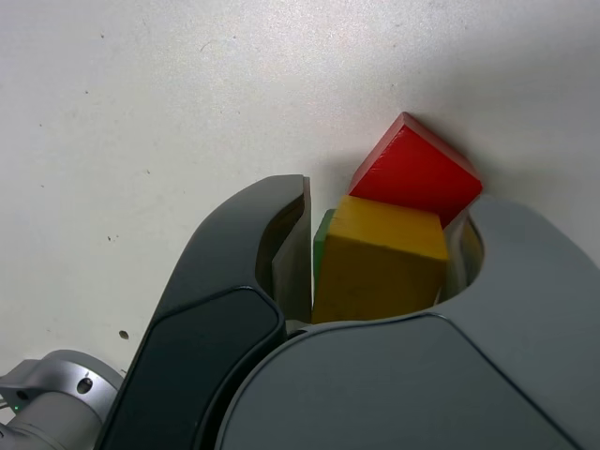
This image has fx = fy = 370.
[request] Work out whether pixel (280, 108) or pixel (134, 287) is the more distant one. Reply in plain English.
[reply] Pixel (134, 287) is farther.
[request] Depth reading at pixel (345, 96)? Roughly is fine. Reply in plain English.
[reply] That's 17 cm.
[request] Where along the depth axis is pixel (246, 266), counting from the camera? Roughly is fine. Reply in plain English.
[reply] Around 8 cm.
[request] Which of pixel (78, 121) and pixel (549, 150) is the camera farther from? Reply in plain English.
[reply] Pixel (78, 121).
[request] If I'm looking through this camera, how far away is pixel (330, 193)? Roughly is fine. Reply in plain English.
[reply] 20 cm.
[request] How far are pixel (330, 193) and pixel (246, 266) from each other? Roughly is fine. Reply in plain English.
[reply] It comes to 12 cm.
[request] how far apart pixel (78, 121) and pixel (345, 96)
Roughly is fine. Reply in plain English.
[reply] ~16 cm
